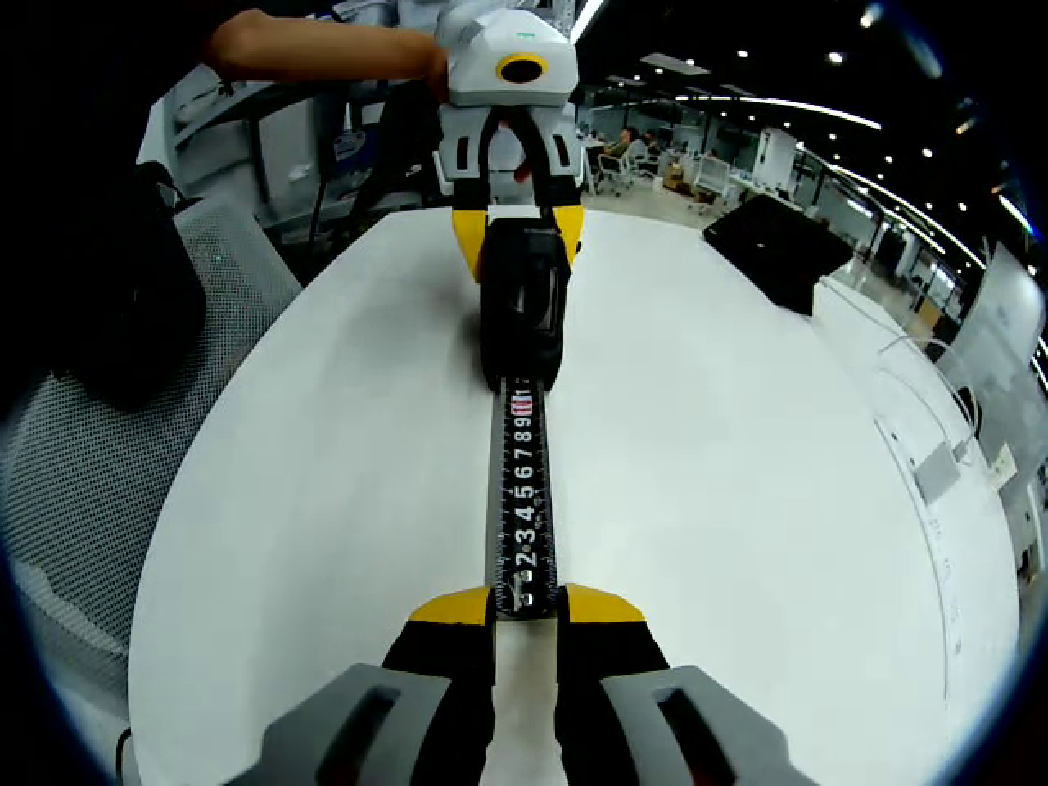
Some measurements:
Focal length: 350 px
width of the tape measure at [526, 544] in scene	0.9 in
